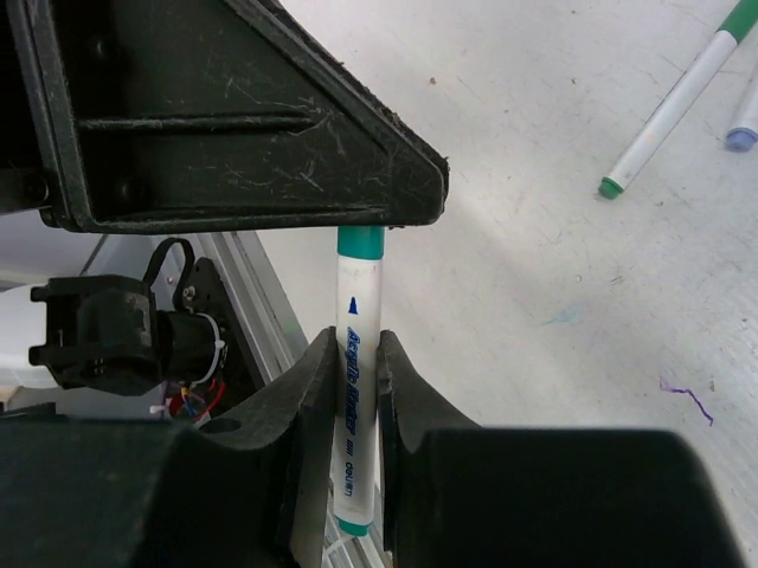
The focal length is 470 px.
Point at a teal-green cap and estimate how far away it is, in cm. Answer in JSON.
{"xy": [361, 243], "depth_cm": 12.5}
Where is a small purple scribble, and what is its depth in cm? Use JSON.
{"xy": [665, 385], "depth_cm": 22.8}
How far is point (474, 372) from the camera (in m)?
0.289
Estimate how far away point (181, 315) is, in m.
0.415
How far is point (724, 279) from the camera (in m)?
0.220
